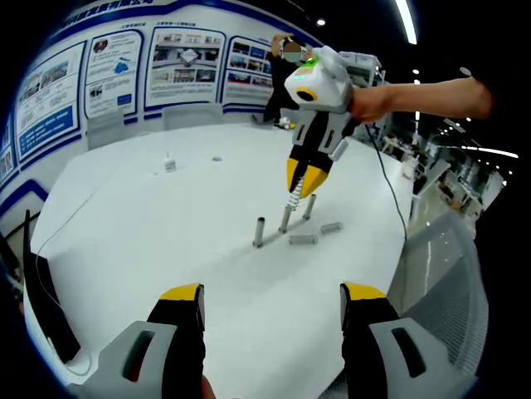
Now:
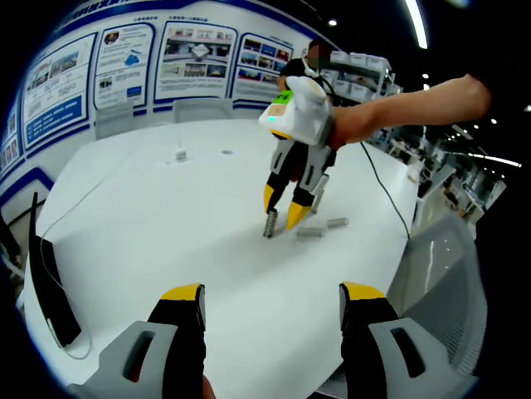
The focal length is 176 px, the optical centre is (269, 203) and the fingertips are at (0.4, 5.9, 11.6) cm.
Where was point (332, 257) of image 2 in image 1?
[327, 263]
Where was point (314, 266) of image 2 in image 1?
[308, 274]
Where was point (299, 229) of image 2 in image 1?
[290, 237]
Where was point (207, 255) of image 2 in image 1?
[202, 268]
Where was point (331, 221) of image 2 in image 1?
[324, 227]
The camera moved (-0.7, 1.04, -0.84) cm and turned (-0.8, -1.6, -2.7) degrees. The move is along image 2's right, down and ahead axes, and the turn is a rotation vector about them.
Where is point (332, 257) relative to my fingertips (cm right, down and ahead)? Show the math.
Same point in image 1: (327, 263)
Lens distortion: small
With the camera's turn undone = (327, 263) rotated by (0.8, 1.6, 2.7) degrees = (329, 264)
Disparity in y = 264 − 257 = 7 px, too small to triangulate
Estimated depth ≈ 28.4 cm
Right of the camera ≈ 11.1 cm
Down from the camera ≈ 9.5 cm
Offset = (right, down, depth) − fingertips = (11.1, 9.5, 28.4) − (0.4, 5.9, 11.6) = (10.7, 3.6, 16.8) cm
Is that point where the fingertips would close? no
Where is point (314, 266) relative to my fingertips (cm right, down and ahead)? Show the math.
Same point in image 1: (308, 274)
Lens distortion: small
With the camera's turn undone = (308, 274) rotated by (0.8, 1.6, 2.7) degrees = (310, 273)
Disparity in y = 273 − 266 = 7 px, too small to triangulate
Estimated depth ≈ 26.3 cm
Right of the camera ≈ 7.2 cm
Down from the camera ≈ 10.1 cm
Offset = (right, down, depth) − fingertips = (7.2, 10.1, 26.3) − (0.4, 5.9, 11.6) = (6.8, 4.2, 14.7) cm
Is that point where the fingertips would close? no
